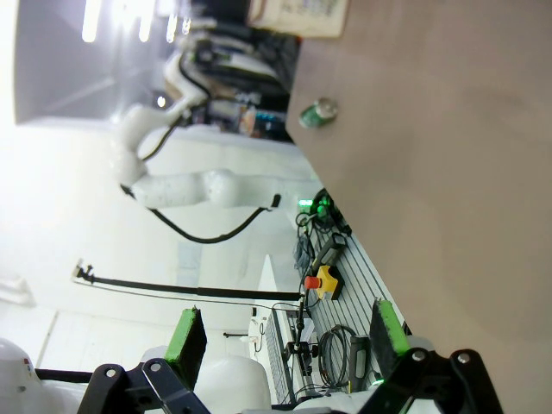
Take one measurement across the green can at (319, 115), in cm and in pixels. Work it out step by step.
Real size ≈ 5.4 cm
Endpoints: (313, 104), (324, 124)
Size in the image = √((324 − 313)² + (124 − 104)²) = 23 px
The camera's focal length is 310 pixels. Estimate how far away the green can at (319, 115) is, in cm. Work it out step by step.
Depth = focal length × real size ÷ size in the image = 310 × 5.4 ÷ 23 = 72.8 cm
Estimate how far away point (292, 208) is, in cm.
109.3
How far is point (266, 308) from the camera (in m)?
1.483
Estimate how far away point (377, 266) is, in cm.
46.3
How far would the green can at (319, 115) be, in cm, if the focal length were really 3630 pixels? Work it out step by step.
Depth = focal length × real size ÷ size in the image = 3630 × 5.4 ÷ 23 = 852.3 cm
